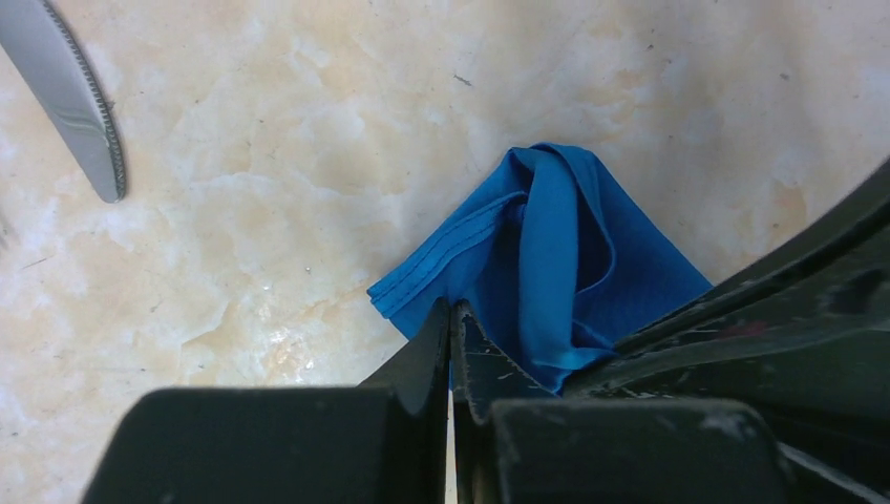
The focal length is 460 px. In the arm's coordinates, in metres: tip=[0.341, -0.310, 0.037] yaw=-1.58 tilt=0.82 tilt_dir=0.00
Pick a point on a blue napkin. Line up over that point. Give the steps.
Blue napkin: pixel (548, 251)
Going straight down, the gripper lands at: (453, 301)
Gap right in the image ≈ 0.030 m
Gap up in the image ≈ 0.020 m
Image right, in the arm's axes = (cos(yaw), sin(yaw)) = (cos(-1.58), sin(-1.58)) = (-0.009, -1.000)
Image up, in the arm's axes = (-sin(yaw), cos(yaw)) = (1.000, -0.009)
Move = gap right × image right + gap up × image up = 0.030 × (-0.009, -1.000) + 0.020 × (1.000, -0.009) = (0.020, -0.030) m
Goal = tip + move = (0.341, -0.310) + (0.020, -0.030) = (0.361, -0.340) m
Distance to move = √(0.020² + (-0.030)²) = 0.036 m
Lined up before moving (within 0.02 m)? 0.036 ≥ 0.02, so no
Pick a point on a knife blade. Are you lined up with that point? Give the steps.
Knife blade: pixel (38, 42)
Going straight down, the gripper lands at: (453, 301)
Gap right in the image ≈ -0.148 m
Gap up in the image ≈ 0.093 m
Image right, in the arm's axes = (cos(yaw), sin(yaw)) = (cos(-1.58), sin(-1.58)) = (-0.009, -1.000)
Image up, in the arm's axes = (-sin(yaw), cos(yaw)) = (1.000, -0.009)
Move = gap right × image right + gap up × image up = -0.148 × (-0.009, -1.000) + 0.093 × (1.000, -0.009) = (0.094, 0.147) m
Goal = tip + move = (0.341, -0.310) + (0.094, 0.147) = (0.435, -0.163) m
Distance to move = √(0.094² + 0.147²) = 0.174 m
Lined up (within 0.02 m)? 0.174 ≥ 0.02, so no
